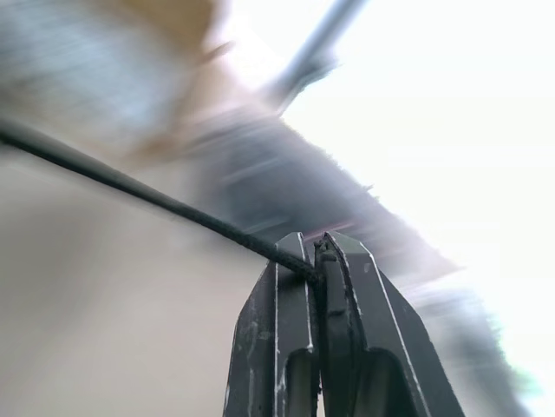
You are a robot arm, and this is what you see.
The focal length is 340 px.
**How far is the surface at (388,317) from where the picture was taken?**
6.3 cm.

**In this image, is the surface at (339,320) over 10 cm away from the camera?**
No.

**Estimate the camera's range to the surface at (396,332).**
6.0 cm.

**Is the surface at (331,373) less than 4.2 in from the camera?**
Yes.

